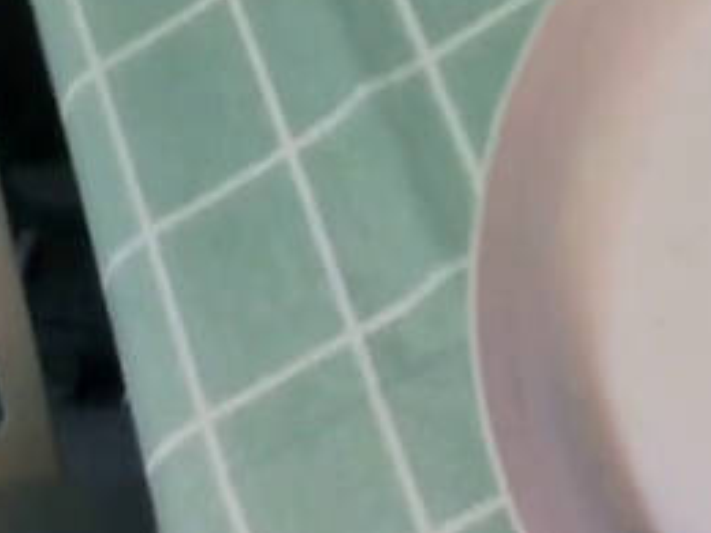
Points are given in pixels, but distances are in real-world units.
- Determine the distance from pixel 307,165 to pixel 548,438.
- Estimated: 3.7 inches.
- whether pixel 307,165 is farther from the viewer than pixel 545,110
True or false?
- true
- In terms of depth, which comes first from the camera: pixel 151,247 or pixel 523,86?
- It looks like pixel 523,86 is nearer.
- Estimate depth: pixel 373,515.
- Depth: 13.7 inches.
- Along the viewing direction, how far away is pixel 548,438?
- Its depth is about 12.6 inches.
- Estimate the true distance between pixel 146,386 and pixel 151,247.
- Roughly 1.3 inches in a straight line.
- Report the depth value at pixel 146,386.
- 15.3 inches or so.
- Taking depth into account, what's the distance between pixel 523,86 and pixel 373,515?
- I'd say 3.7 inches.
